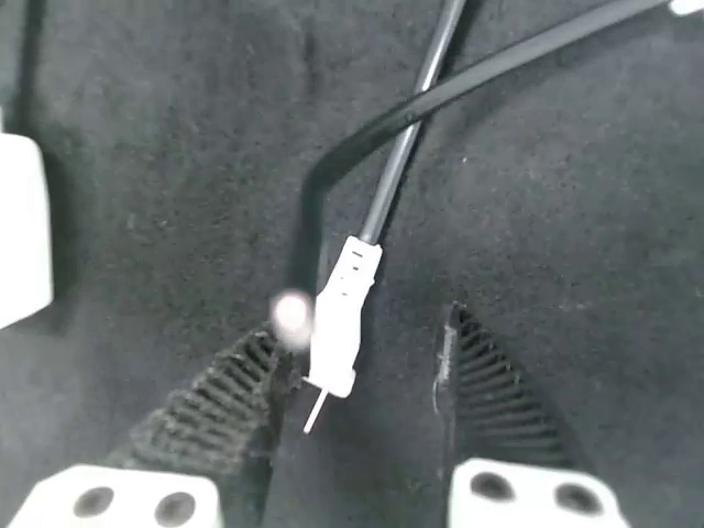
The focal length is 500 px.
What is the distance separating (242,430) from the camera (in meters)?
0.089

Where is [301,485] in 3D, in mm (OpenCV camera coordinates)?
(-13, 69, 152)

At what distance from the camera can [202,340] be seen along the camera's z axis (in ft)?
0.467

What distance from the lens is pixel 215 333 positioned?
14.1 cm

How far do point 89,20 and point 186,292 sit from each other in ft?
0.237

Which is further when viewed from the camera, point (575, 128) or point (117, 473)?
point (575, 128)

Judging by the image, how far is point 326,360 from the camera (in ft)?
0.450

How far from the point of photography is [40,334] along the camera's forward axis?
14.9cm

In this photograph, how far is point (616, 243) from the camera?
121mm

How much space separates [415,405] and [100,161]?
107mm

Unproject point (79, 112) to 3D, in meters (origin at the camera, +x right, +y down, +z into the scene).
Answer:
(-0.069, -0.037, 0.129)

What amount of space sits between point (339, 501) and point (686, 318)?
10.8 cm

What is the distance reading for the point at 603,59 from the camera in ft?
0.365

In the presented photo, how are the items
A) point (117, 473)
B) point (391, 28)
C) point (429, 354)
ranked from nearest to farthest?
point (117, 473) < point (391, 28) < point (429, 354)

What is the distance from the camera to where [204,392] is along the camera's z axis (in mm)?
97

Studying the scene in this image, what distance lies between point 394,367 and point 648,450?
0.071 meters

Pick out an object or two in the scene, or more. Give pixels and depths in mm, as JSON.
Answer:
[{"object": "loose plug", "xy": [339, 319], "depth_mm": 134}]
